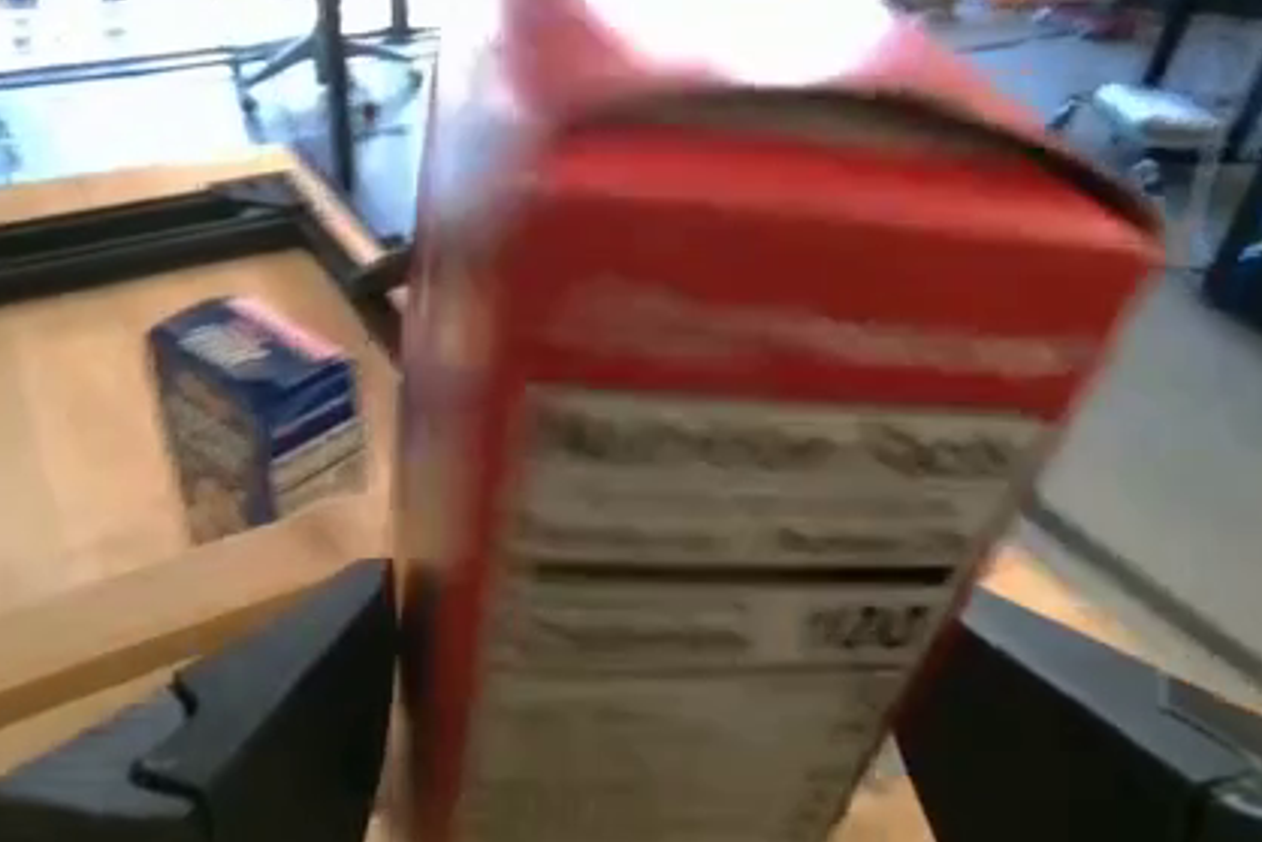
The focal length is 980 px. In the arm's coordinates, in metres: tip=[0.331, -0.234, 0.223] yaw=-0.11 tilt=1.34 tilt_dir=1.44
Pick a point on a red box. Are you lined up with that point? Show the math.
Red box: at (747, 457)
Going straight down, the gripper lands: below the image
Gap right in the image ~ -0.001 m
Gap up in the image ~ -0.028 m (as if seen from straight overhead; perspective puts the point's pixel above the landing spot)
Image right, in the arm's axes = (cos(yaw), sin(yaw)) = (cos(-0.11), sin(-0.11)) = (0.994, -0.110)
Image up, in the arm's axes = (-sin(yaw), cos(yaw)) = (0.110, 0.994)
Move = gap right * image right + gap up * image up = -0.001 * (0.994, -0.110) + (-0.028) * (0.110, 0.994) = (-0.004, -0.028) m
New position = tip + move = (0.331, -0.234) + (-0.004, -0.028) = (0.327, -0.262) m
Length of the move = sqrt((-0.004)**2 + (-0.028)**2) = 0.028 m
Lined up (within 0.02 m)? 0.028 >= 0.02, so no
